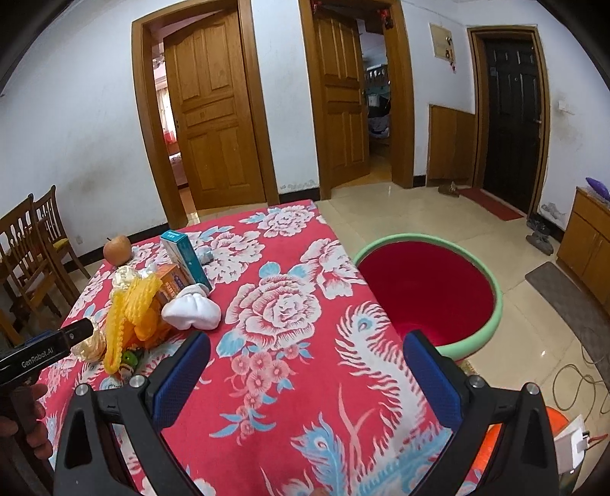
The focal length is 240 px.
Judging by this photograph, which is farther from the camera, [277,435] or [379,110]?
[379,110]

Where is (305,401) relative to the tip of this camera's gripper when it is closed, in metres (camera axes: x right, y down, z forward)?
(-0.001, 0.077, 0.042)

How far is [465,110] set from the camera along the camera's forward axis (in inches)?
64.76

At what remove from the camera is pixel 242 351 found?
21.9 centimetres

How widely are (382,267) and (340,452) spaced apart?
0.32 m

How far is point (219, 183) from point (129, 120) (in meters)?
1.07

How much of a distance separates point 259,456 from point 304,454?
3.5 centimetres

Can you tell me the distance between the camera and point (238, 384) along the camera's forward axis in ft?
0.62

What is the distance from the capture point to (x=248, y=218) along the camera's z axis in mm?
485

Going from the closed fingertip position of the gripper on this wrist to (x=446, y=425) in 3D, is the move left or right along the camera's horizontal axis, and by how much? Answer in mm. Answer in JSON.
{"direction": "right", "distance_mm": 49}

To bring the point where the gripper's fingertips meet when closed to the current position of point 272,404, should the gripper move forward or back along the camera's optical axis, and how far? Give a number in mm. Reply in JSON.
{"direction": "forward", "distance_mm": 41}

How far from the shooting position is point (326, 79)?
1605 millimetres

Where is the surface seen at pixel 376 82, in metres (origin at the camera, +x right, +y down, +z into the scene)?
(1.262, -3.257, 3.078)

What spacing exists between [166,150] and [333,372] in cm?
209.8

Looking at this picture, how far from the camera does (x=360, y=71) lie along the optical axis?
180.9 cm

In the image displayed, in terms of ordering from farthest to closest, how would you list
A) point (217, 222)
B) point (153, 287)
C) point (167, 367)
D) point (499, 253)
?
point (499, 253) → point (217, 222) → point (153, 287) → point (167, 367)

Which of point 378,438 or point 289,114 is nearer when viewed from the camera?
point 378,438

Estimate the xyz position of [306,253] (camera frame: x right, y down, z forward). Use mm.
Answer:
(1, -18, 351)

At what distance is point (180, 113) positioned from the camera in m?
1.59

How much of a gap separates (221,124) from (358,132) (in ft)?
4.60

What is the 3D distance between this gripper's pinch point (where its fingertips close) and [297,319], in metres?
0.12

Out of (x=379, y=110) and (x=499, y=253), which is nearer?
(x=499, y=253)

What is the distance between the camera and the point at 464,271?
1.089 ft

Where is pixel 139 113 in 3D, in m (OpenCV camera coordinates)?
(-1.264, -1.151, 1.153)

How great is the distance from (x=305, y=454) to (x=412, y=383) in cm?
10.6

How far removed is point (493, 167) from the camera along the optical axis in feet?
5.98

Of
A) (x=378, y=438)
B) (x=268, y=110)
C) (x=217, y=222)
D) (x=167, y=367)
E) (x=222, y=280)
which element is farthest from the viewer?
(x=268, y=110)
